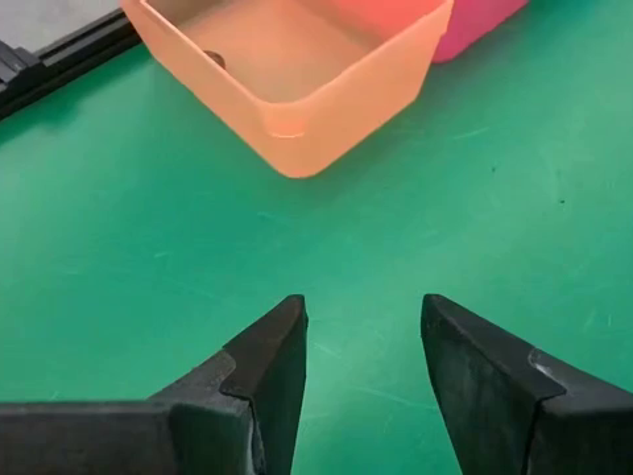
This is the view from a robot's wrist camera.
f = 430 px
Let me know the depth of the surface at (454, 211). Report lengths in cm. 23.8 centimeters.
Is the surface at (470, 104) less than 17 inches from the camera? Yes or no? Yes.
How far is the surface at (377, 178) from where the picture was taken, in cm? 25.2 centimeters.
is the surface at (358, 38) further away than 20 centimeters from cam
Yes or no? Yes.
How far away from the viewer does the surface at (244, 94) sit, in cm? 19.9 centimeters.
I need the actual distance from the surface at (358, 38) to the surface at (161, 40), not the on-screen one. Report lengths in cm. 13.4 centimeters.
